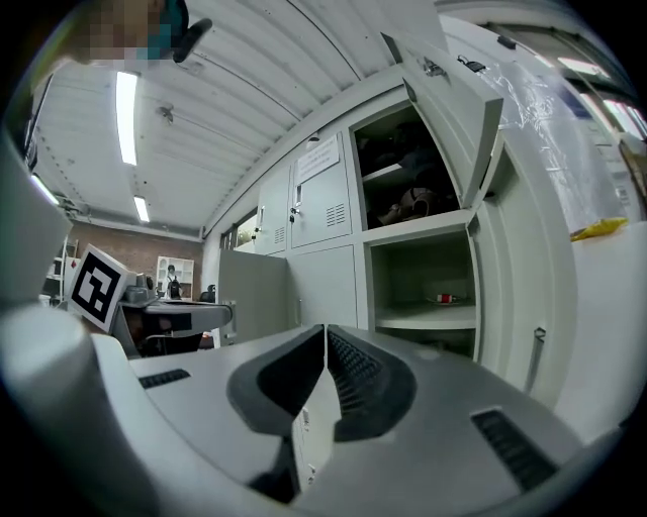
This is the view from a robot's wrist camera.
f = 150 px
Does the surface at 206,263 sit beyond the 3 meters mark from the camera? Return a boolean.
true

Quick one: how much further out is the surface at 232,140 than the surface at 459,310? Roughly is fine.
around 1.1 meters

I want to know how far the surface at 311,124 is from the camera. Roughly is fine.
around 1.2 meters

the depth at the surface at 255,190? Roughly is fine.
around 2.1 meters

